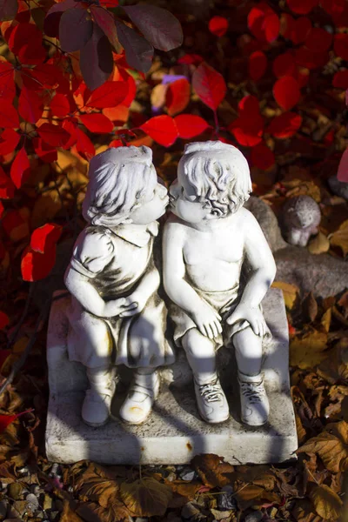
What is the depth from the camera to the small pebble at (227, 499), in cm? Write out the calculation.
Edges: (226, 485), (226, 510)
True size parallel to the image plane ≈ 9.8 cm
Apparent size = 510 − 485 = 25 px
Focal length ≈ 680 px
Distance = focal length × true size / apparent size = 680 × 9.8 / 25 = 266.6 cm
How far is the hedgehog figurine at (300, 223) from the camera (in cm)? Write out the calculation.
Edges: (300, 195), (300, 246)
True size parallel to the image plane ≈ 27.1 cm
Apparent size = 246 − 195 = 51 px
Distance = focal length × true size / apparent size = 680 × 27.1 / 51 = 361.3 cm
